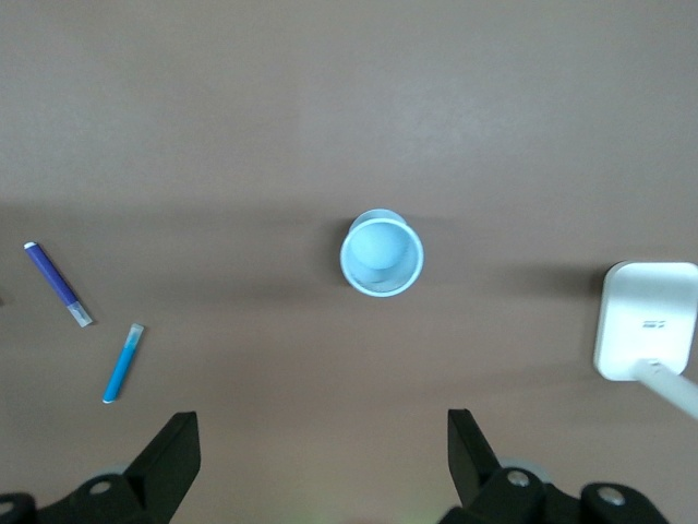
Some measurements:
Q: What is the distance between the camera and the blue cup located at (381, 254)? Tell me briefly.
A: In this image, the depth of the blue cup located at (381, 254) is roughly 21.7in.
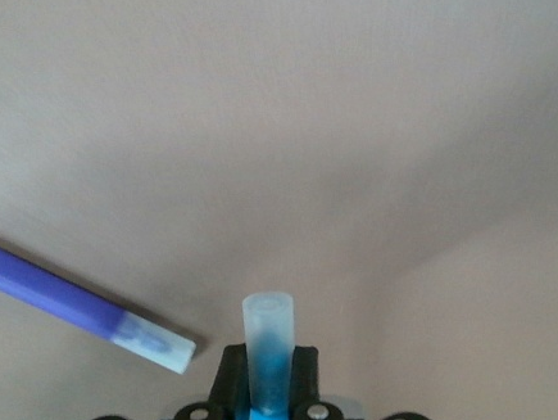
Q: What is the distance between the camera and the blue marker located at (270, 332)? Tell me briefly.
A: In this image, the depth of the blue marker located at (270, 332) is roughly 5.7in.
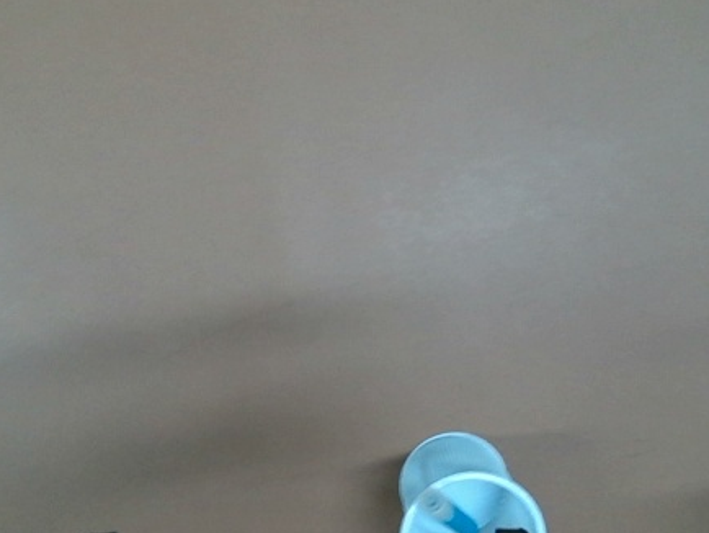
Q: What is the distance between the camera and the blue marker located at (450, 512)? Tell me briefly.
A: In this image, the depth of the blue marker located at (450, 512) is roughly 18.3in.
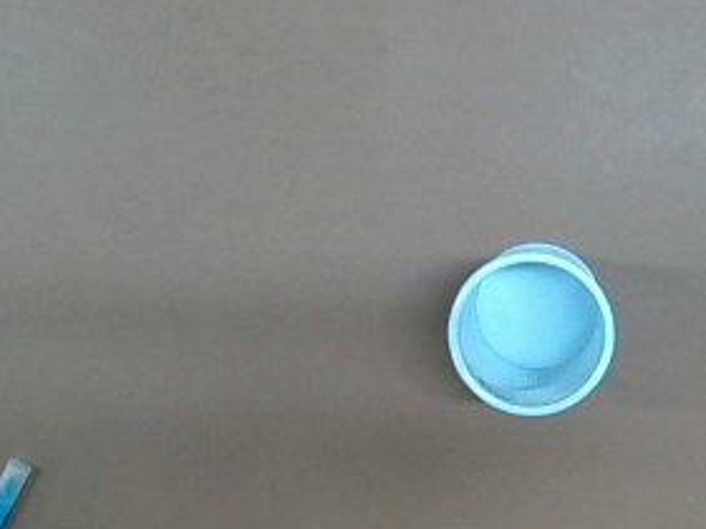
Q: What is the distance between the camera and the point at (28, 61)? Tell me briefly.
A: In this image, the depth of the point at (28, 61) is roughly 26.2in.
